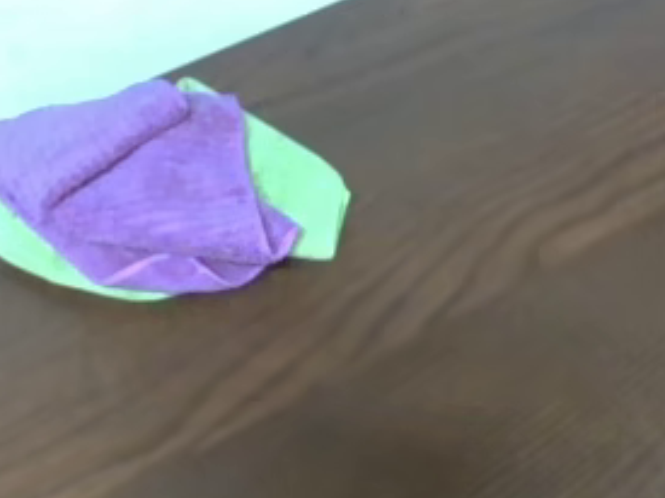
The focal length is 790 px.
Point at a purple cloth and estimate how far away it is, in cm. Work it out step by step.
Location: (117, 170)
Endpoints: (106, 99), (155, 291)
Size in the image = √((155 - 106)² + (291 - 99)²) = 198 px
Actual size ≈ 12.3 cm
Distance = focal length × actual size / size in the image = 790 × 12.3 / 198 = 49.1 cm
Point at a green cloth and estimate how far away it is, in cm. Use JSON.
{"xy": [298, 182], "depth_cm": 48.5}
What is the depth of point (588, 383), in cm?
40.1
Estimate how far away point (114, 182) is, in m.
0.451
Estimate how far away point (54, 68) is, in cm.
61.9
